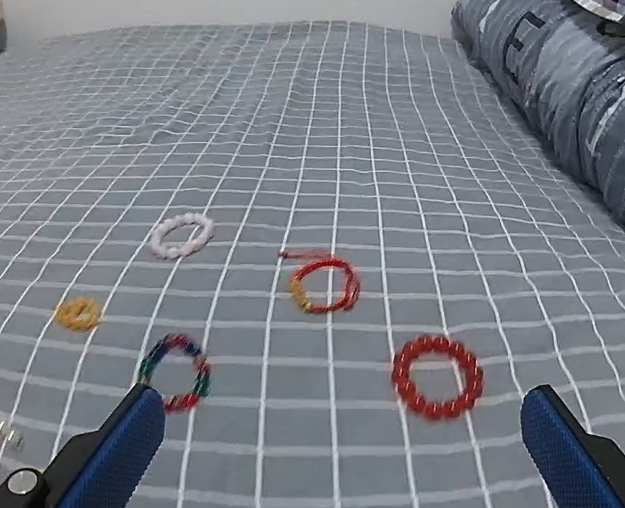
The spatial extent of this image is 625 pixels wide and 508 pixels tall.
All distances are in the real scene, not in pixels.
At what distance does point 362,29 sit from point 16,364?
1.078 metres

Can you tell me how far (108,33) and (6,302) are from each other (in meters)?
1.010

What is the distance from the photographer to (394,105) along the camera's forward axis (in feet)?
2.632

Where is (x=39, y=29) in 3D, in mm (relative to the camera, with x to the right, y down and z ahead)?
(-881, -714, 1068)

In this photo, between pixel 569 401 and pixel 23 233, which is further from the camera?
pixel 23 233

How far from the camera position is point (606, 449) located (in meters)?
0.073

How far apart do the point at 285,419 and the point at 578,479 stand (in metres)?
0.237

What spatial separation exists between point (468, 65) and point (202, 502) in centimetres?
104.4

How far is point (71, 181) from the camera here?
1.791 ft

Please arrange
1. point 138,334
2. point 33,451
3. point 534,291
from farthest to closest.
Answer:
point 534,291, point 138,334, point 33,451

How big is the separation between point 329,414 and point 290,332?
3.14 inches

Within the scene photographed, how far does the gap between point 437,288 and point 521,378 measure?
117 mm

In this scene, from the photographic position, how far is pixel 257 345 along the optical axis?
0.337 metres

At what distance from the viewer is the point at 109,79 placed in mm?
879

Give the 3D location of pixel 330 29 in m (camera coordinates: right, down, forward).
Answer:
(0.038, -0.583, 1.038)

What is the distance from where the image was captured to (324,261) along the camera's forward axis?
1.362ft

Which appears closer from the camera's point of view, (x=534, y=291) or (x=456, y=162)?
(x=534, y=291)

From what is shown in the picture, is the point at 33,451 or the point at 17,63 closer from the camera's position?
the point at 33,451

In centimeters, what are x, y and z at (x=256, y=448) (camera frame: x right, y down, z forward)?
(-3.8, 12.7, 26.8)

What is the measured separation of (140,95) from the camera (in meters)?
0.813

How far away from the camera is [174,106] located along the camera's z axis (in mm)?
762

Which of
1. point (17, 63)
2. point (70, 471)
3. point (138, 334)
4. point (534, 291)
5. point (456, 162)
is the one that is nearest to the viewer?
point (70, 471)

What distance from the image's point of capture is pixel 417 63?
0.934 meters
